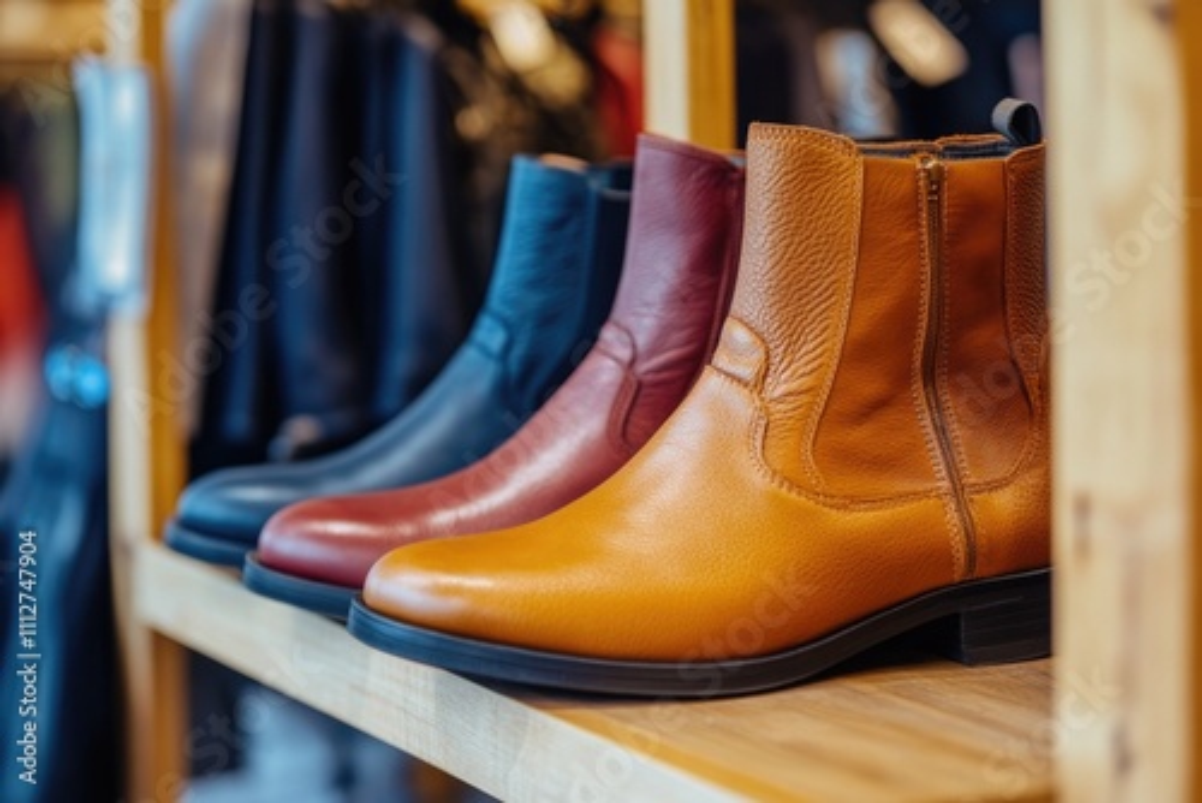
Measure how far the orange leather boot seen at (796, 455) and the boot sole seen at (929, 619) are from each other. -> 8.2 cm.
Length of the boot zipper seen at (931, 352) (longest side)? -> 14.9 cm.
